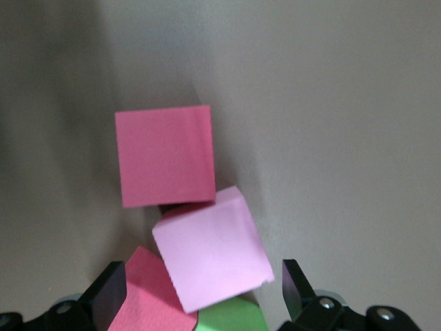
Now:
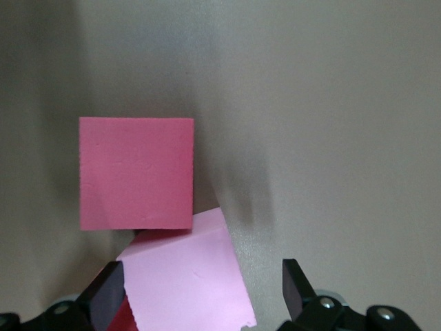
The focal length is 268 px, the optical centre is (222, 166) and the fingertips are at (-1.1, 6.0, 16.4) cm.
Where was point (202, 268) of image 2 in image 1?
[225, 233]
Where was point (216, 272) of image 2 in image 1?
[237, 235]
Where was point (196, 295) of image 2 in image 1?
[221, 256]
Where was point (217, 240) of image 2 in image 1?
[237, 208]
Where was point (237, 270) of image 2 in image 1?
[256, 232]
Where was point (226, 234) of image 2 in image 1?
[244, 204]
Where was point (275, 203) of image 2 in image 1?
[286, 179]
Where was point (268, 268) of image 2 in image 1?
[284, 237]
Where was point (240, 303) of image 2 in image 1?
[259, 261]
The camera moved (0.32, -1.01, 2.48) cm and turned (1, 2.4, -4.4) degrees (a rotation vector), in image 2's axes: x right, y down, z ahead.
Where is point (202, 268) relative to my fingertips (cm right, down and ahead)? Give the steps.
Same point in image 1: (225, 233)
Lens distortion: small
Corrected for the turn = (225, 233) rotated by (-1, -2.4, 4.4) degrees = (208, 238)
Disparity in y = 238 - 268 = -30 px
Pixels from centre = 238 - 166 = 72 px
Depth = (focal length * move down - pixels from centre * move ahead) / disparity = (268 * (-1.01) - 72 * 2.48) / (-30) = (-270.68 - 178.56) / (-30) = -449.24 / (-30) = 15.0 cm
Right of the camera = (x - centre x) * depth / focal length = (202 - 222) * 15.0 / 268 = -1.1 cm
Down from the camera = (y - centre y) * depth / focal length = (268 - 166) * 15.0 / 268 = 5.7 cm
Offset = (right, down, depth) - fingertips = (-1.1, 5.7, 15.0) - (-1.1, 6.0, 16.4) = (0.0, -0.3, -1.4) cm
Between the fingers? yes
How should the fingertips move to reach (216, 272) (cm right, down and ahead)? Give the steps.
Same point in image 1: (237, 235)
Lens distortion: small
Corrected for the turn = (237, 235) rotated by (-1, -2.4, 4.4) degrees = (220, 240)
Disparity in y = 240 - 272 = -32 px
Pixels from centre = 240 - 166 = 74 px
Depth = (focal length * move down - pixels from centre * move ahead) / disparity = (268 * (-1.01) - 74 * 2.48) / (-32) = (-270.68 - 183.52) / (-32) = -454.2 / (-32) = 14.2 cm
Right of the camera = (x - centre x) * depth / focal length = (216 - 222) * 14.2 / 268 = -0.3 cm
Down from the camera = (y - centre y) * depth / focal length = (272 - 166) * 14.2 / 268 = 5.6 cm
Offset = (right, down, depth) - fingertips = (-0.3, 5.6, 14.2) - (-1.1, 6.0, 16.4) = (0.8, -0.4, -2.2) cm
Between the fingers? yes
